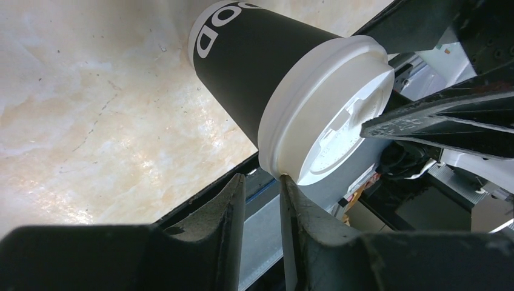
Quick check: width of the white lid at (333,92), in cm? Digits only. 8.1
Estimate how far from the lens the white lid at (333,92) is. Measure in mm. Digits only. 111
